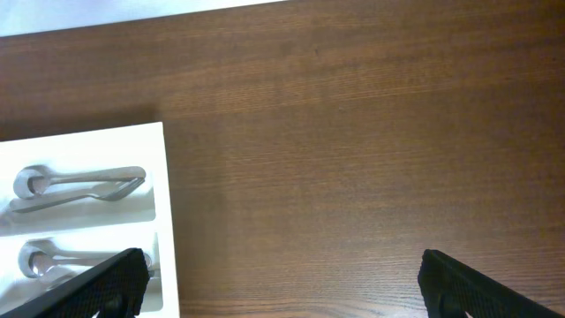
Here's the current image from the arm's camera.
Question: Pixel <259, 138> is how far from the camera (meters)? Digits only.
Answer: 0.383

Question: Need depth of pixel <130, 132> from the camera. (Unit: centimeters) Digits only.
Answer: 34.3

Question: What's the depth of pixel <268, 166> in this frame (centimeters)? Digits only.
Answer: 37.9

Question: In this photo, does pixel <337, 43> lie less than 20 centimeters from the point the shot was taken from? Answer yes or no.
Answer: no

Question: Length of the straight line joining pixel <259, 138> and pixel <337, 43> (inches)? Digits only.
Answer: 6.5

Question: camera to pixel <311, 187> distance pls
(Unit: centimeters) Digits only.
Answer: 37.3

